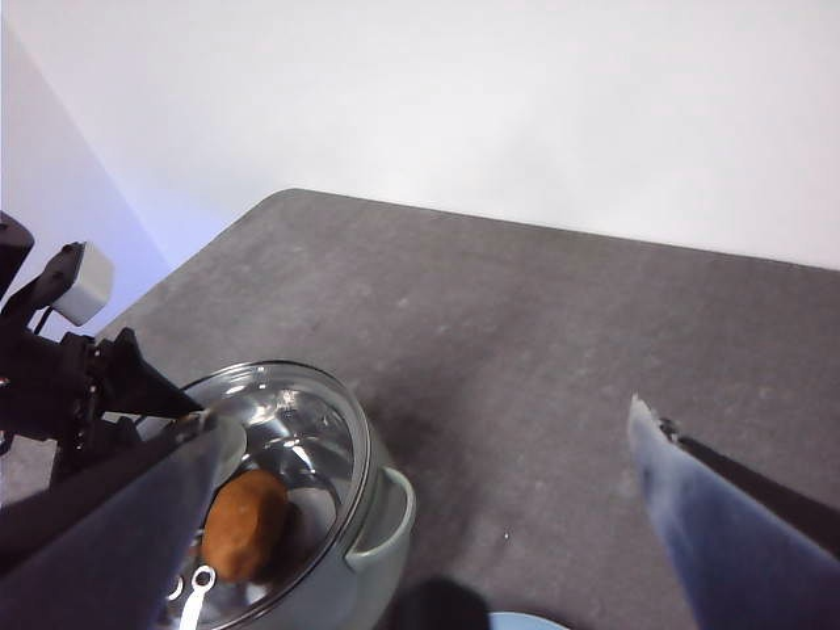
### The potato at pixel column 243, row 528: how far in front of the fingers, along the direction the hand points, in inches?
10.0 in ahead.

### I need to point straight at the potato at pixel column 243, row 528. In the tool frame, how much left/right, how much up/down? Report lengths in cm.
It's 14.5 cm to the left and 25.1 cm down.

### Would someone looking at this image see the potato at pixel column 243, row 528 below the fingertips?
Yes.

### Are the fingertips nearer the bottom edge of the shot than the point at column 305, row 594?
No.

